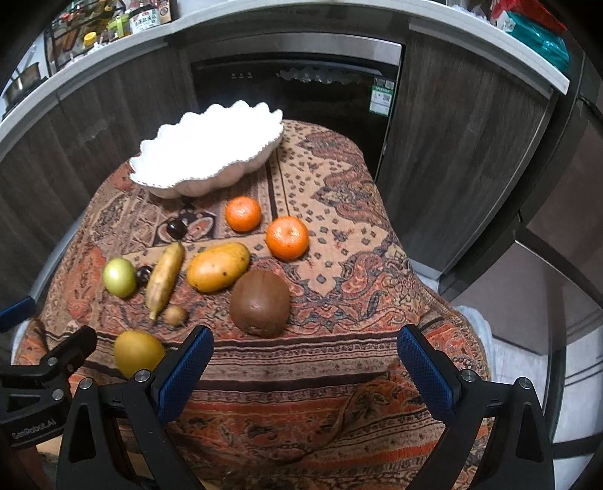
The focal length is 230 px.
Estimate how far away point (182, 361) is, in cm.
7.8
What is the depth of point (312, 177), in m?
0.353
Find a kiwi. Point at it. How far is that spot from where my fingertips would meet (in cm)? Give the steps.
Where the fingertips would meet: at (306, 323), depth ≈ 12.9 cm
Kiwi: at (260, 300), depth ≈ 19.3 cm
Ahead = object depth - fingertip depth = 19.3 - 12.9 = 6.4 cm
Right of the fingertips ≈ -3.8 cm
Down from the fingertips ≈ -0.2 cm
Straight-line distance = √(ahead² + right² + down²) = √(6.4² + (-3.8)² + (-0.2)²) = 7.4 cm
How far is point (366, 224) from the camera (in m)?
0.296
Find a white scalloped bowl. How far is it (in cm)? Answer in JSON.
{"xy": [198, 155], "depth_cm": 39.1}
